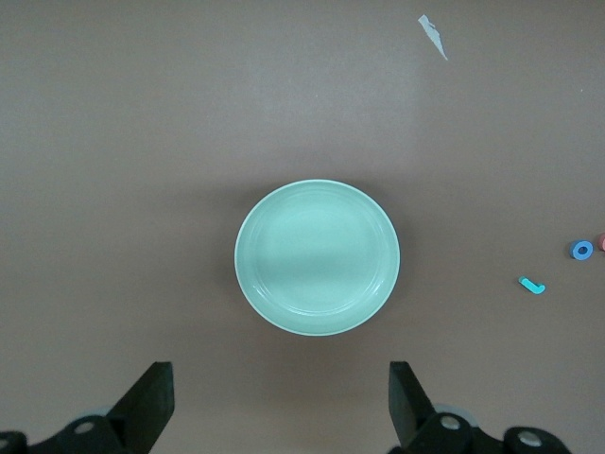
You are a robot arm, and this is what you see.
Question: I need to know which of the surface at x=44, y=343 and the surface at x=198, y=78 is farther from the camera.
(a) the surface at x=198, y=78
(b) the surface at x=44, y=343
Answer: b

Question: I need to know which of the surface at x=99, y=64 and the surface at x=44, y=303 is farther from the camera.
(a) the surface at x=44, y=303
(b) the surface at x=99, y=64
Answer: a

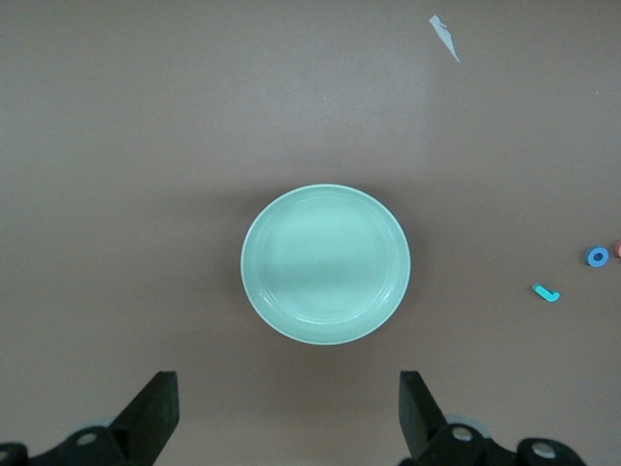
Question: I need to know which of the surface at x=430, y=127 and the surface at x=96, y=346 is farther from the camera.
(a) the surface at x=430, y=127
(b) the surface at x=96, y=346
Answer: b

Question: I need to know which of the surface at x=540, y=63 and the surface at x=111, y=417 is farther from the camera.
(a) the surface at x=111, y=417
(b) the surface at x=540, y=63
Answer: a

